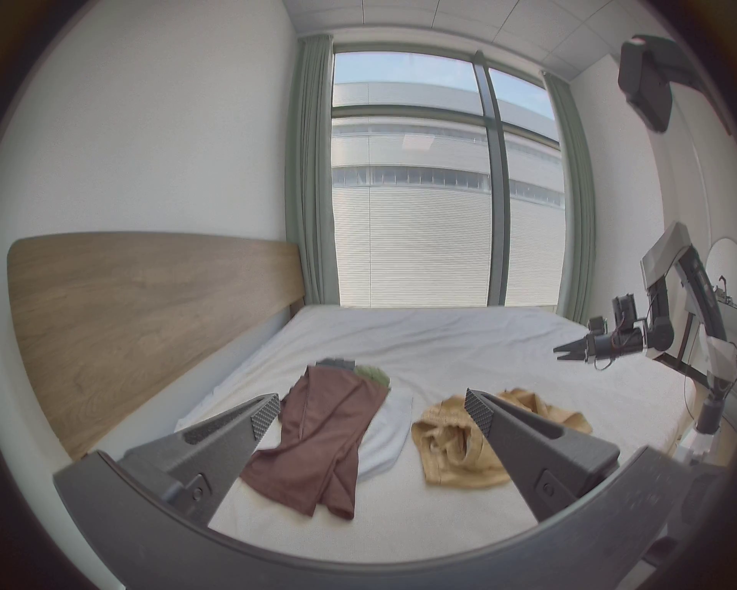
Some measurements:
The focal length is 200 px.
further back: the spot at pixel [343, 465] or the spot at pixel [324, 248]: the spot at pixel [324, 248]
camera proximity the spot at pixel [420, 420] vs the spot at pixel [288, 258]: the spot at pixel [420, 420]
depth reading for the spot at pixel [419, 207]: 4.9 feet
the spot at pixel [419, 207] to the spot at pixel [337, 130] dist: 3.1 feet
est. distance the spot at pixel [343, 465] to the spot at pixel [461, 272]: 5.3 feet
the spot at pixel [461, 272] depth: 5.2 feet
